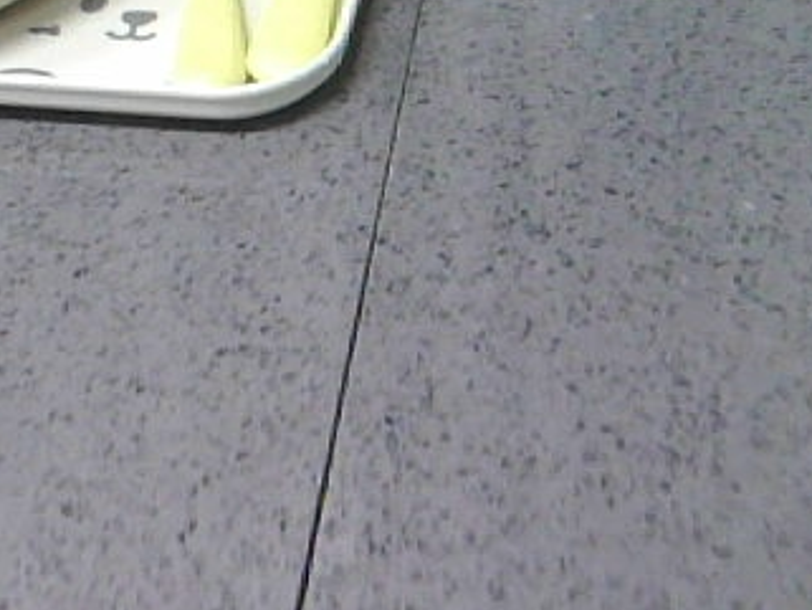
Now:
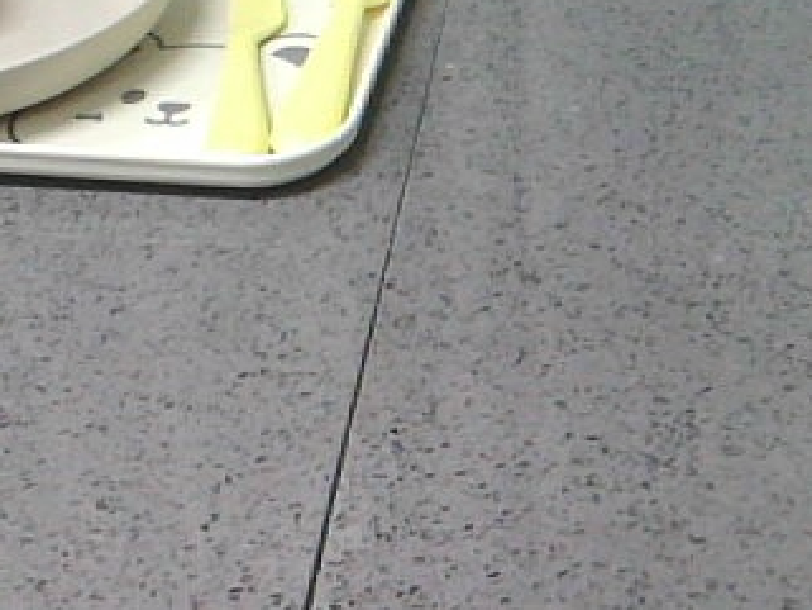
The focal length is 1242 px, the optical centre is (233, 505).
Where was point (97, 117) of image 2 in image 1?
[53, 31]
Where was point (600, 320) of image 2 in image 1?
[616, 283]
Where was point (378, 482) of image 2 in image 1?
[371, 483]
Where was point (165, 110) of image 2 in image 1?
[129, 21]
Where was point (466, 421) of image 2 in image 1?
[468, 408]
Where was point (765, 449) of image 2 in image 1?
[797, 442]
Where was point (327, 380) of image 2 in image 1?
[314, 359]
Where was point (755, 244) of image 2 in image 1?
[788, 188]
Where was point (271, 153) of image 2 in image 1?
[248, 80]
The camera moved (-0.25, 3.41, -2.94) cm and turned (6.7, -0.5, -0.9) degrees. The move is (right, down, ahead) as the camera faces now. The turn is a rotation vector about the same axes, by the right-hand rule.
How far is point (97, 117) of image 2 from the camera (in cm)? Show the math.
Same point in image 1: (53, 31)
Lens distortion: small
Corrected for the turn = (53, 31) rotated by (-6.7, 0.5, 0.9) degrees = (76, 189)
Parallax in y = 189 - 117 = 72 px
Pixels from centre = 189 - 505 = -316 px
Depth = (focal length × move down - pixels from centre × move ahead) / parallax = (1242 × 3.41 - (-316) × (-2.94)) / 72 = (4235.22 - 929.04) / 72 = 3306.18 / 72 = 45.9 cm
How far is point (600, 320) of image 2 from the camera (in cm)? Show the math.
Same point in image 1: (616, 283)
Lens distortion: small
Corrected for the turn = (616, 283) rotated by (-6.7, 0.5, 0.9) degrees = (625, 436)
Parallax in y = 436 - 320 = 116 px
Pixels from centre = 436 - 505 = -69 px
Depth = (focal length × move down - pixels from centre × move ahead) / parallax = (1242 × 3.41 - (-69) × (-2.94)) / 116 = (4235.22 - 202.86) / 116 = 4032.36 / 116 = 34.8 cm
